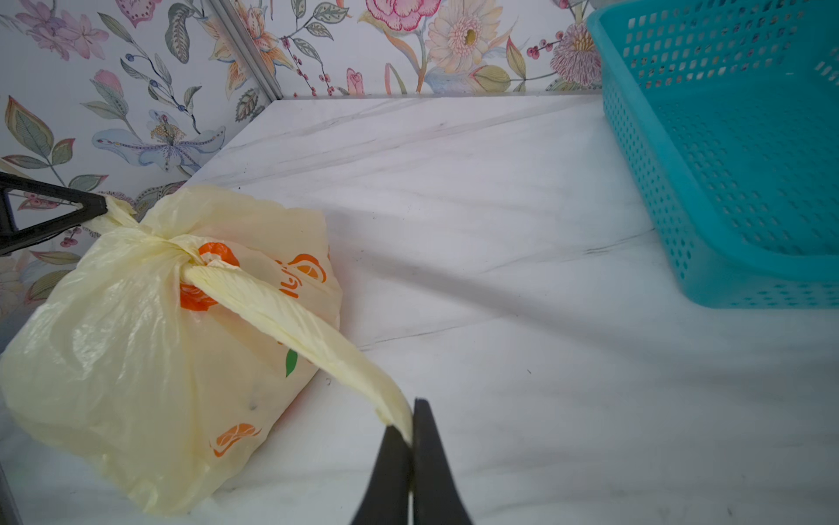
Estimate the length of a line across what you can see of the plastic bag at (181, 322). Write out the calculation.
Actual size ~ 19.9 cm
Opposite edges: (148, 213), (229, 476)
Size in the image = sqrt((229 - 148)**2 + (476 - 213)**2) = 275 px
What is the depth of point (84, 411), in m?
0.172
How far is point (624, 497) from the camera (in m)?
0.187
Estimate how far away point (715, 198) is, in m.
0.281
